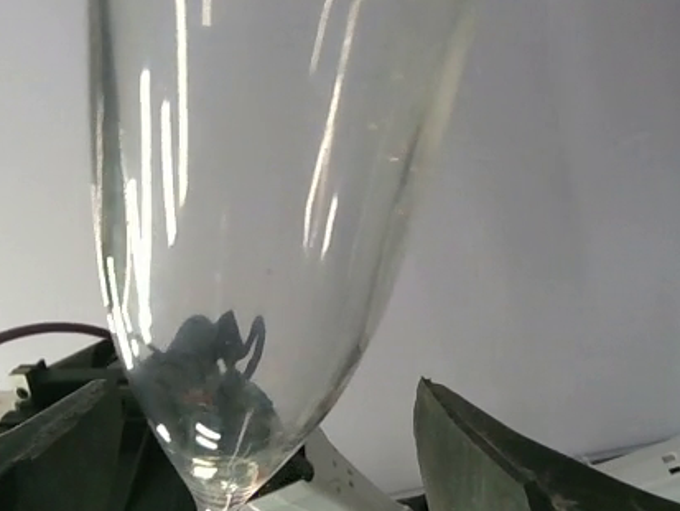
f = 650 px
How far apart, point to point, are the surface at (55,505) and the surface at (606,121)? Reply in plain English.
The distance is about 719mm.
Compare the depth of the surface at (387,478) and the surface at (611,106). Which is farther? Reply in plain English.
The surface at (387,478) is further.
distance camera the surface at (55,505)
Reply in plain English.
Estimated at 97mm.
